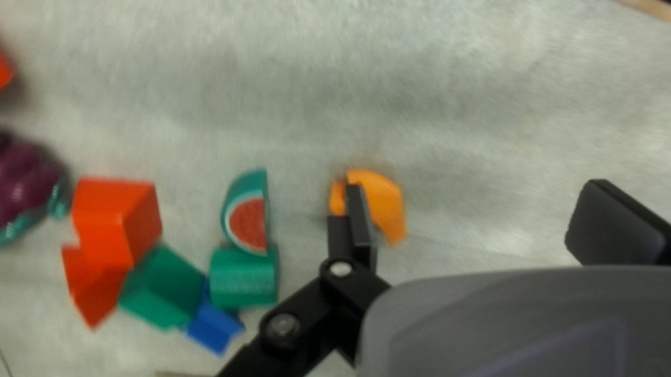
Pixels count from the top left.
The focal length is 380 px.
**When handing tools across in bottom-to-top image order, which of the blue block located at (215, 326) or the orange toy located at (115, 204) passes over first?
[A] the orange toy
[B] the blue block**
[B] the blue block

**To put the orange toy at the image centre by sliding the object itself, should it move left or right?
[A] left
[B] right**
[B] right

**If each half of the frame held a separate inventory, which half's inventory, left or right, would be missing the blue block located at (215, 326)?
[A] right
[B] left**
[A] right

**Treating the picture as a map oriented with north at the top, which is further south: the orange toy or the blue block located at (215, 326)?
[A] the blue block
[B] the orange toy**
[A] the blue block

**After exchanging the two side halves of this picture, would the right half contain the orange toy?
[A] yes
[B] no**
[A] yes

